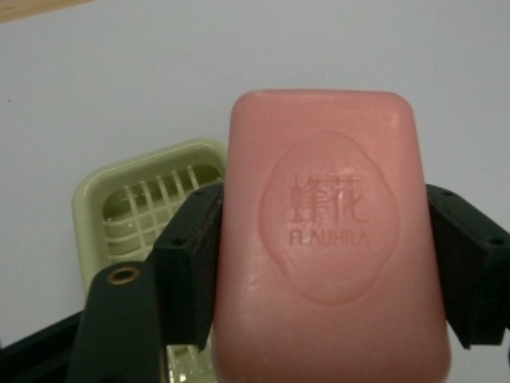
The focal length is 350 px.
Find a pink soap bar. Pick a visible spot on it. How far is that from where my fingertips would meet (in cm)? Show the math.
Where the fingertips would meet: pixel (312, 212), depth ≈ 11.4 cm
Pink soap bar: pixel (331, 311), depth ≈ 7.2 cm
Ahead = object depth - fingertip depth = 7.2 - 11.4 = -4.2 cm
Right of the fingertips ≈ 0.0 cm
Down from the fingertips ≈ 1.8 cm
Distance = √(ahead² + right² + down²) = √((-4.2)² + 0.0² + 1.8²) = 4.6 cm
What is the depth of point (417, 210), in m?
0.08
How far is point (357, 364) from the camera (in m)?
0.07
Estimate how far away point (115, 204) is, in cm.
18.8
